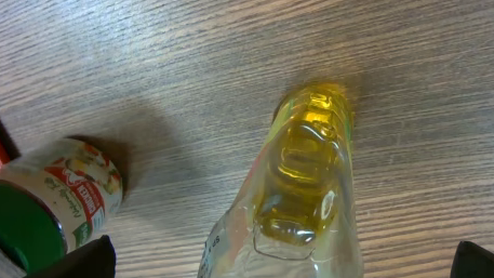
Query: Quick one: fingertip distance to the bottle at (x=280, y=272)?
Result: 1.1 cm in a straight line.
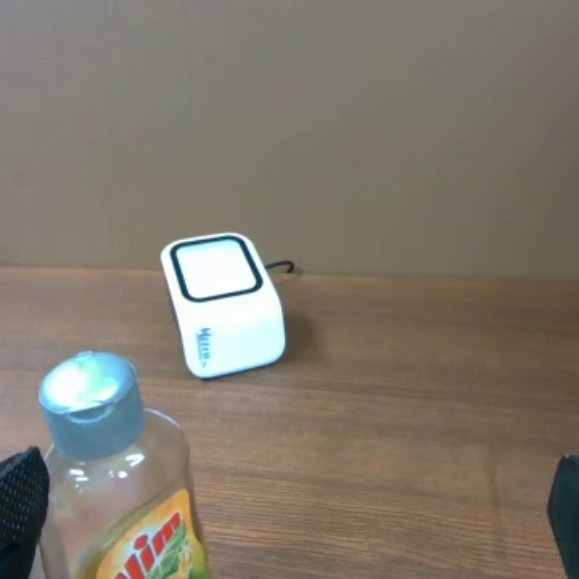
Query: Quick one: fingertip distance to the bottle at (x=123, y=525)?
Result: 11.5 cm in a straight line.
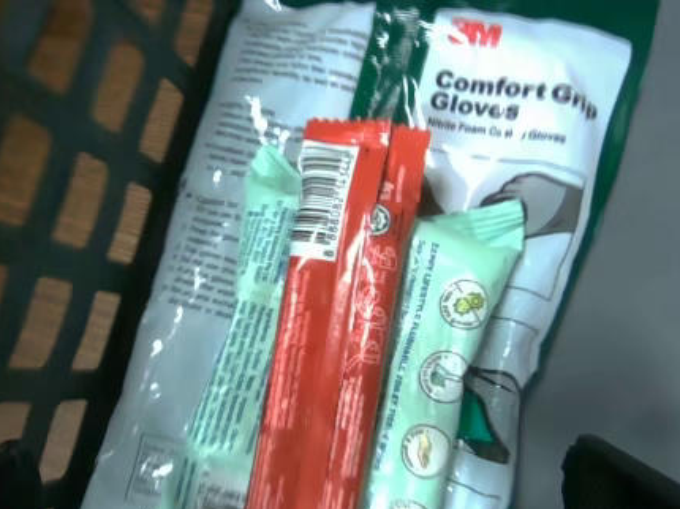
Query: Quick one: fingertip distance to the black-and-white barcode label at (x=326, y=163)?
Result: 7.6 cm in a straight line.
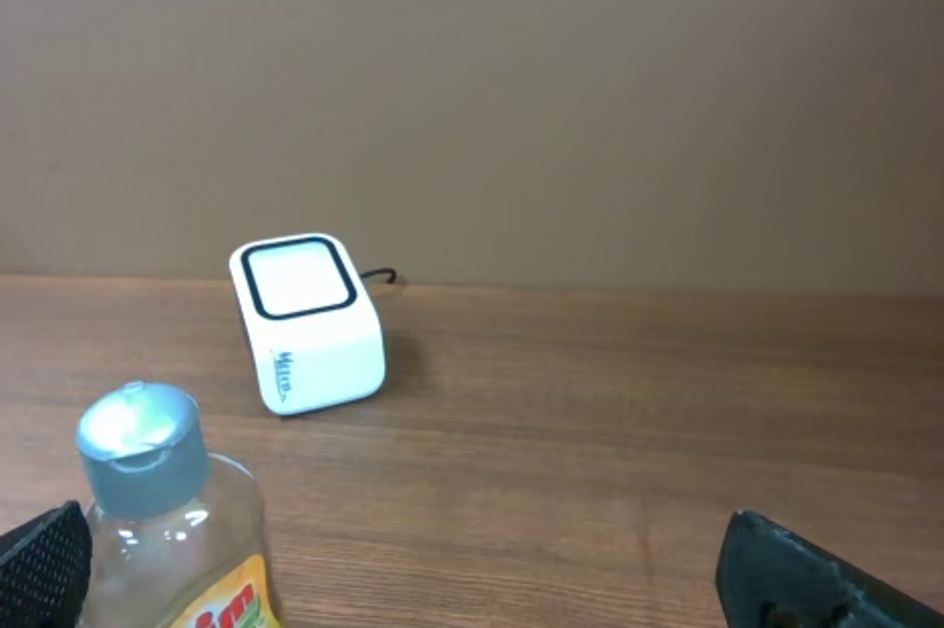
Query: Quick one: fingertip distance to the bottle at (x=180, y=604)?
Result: 11.6 cm in a straight line.
